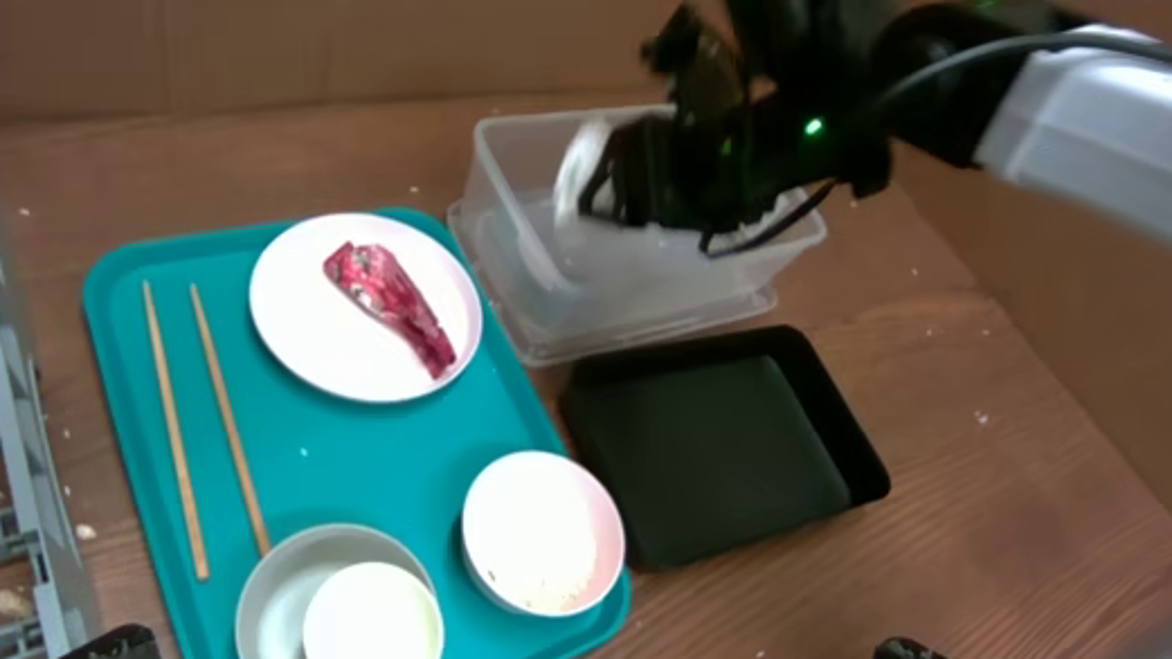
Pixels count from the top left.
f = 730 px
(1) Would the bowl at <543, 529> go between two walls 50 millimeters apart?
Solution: No.
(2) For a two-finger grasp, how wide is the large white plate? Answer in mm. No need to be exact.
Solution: 185 millimeters.
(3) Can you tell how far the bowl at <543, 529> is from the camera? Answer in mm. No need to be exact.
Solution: 543 millimeters.
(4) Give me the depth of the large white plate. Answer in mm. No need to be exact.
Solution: 578 millimeters.
